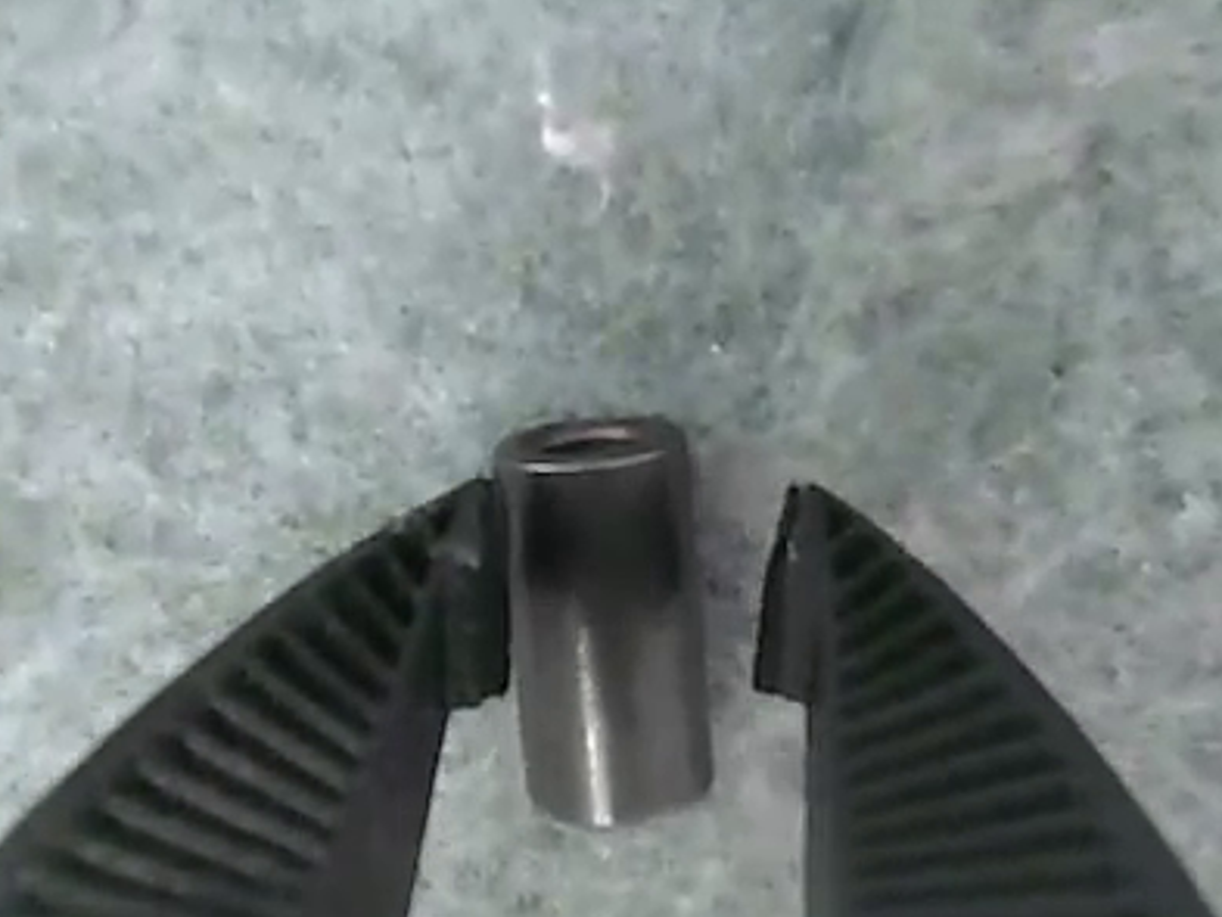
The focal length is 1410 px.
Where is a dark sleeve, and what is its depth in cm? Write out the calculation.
Location: (601, 620)
Opposite edges: (591, 421), (621, 821)
Size in pixels = √((621 − 591)² + (821 − 421)²) = 401 px
Actual size ≈ 3.5 cm
Depth = focal length × actual size / size in pixels = 1410 × 3.5 / 401 = 12.3 cm
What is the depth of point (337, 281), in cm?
13.3
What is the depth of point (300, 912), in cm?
8.0
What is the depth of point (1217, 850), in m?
0.14
